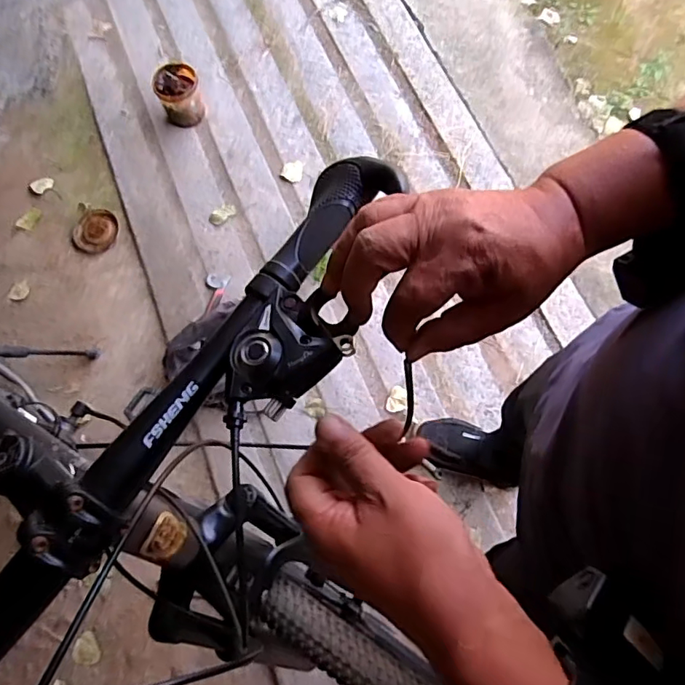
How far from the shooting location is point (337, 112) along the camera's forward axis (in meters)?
1.432

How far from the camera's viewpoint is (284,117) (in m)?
1.466

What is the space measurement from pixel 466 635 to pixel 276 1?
182.6 cm

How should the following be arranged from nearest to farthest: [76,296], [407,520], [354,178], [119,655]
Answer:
1. [407,520]
2. [354,178]
3. [119,655]
4. [76,296]

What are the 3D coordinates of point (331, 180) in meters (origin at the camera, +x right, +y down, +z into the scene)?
(-0.008, -0.121, 0.392)

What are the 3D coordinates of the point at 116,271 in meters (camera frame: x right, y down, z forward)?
(-0.589, -0.185, 1.372)

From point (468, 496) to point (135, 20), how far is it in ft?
5.613

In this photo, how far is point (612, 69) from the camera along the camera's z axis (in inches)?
62.28

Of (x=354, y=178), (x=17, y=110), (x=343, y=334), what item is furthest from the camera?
(x=17, y=110)

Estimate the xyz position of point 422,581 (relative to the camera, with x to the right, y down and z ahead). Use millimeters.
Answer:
(38, 114, 255)

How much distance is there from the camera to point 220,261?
1.367 metres

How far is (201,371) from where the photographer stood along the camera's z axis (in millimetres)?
330

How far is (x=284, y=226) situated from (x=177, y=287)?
314 millimetres

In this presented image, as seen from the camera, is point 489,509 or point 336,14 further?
point 336,14

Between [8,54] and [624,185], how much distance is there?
183.7cm

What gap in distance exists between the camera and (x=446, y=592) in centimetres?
25.4

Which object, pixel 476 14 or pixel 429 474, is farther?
pixel 476 14

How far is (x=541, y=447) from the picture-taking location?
418mm

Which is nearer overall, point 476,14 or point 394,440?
point 394,440

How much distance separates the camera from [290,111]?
1467mm

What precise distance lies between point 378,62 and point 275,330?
150.9 cm

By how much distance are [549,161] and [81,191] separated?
4.262 feet

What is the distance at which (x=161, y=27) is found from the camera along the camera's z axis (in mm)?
1607
